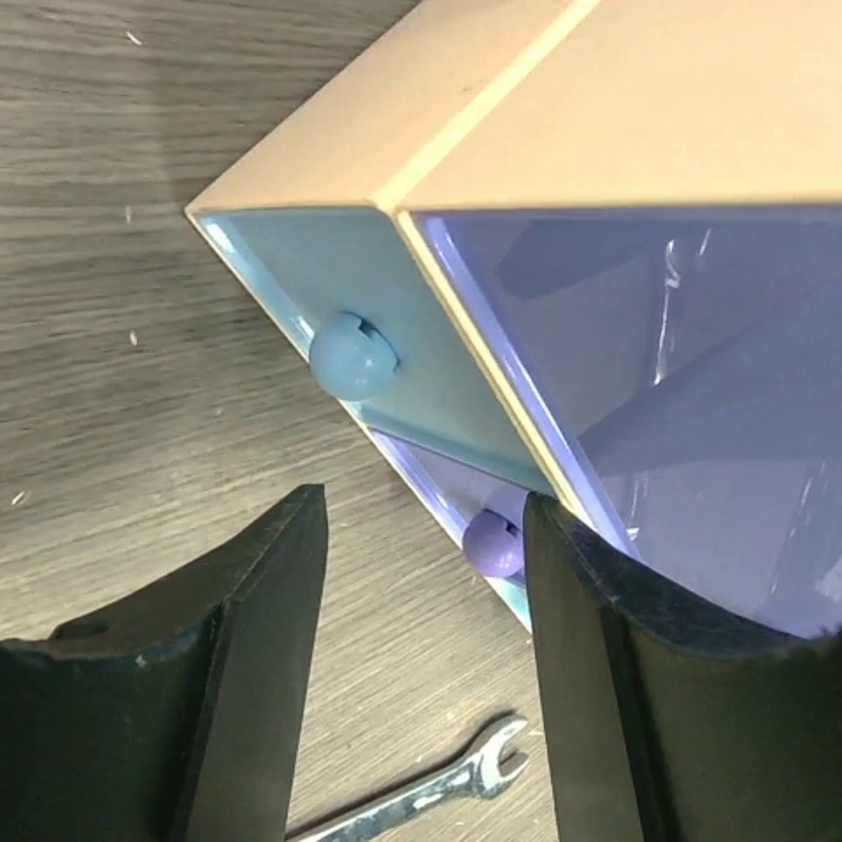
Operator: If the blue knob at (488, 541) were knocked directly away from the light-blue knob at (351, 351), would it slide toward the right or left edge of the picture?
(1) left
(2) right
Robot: 2
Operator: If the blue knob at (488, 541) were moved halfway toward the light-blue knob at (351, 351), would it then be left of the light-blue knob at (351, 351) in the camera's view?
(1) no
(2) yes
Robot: 1
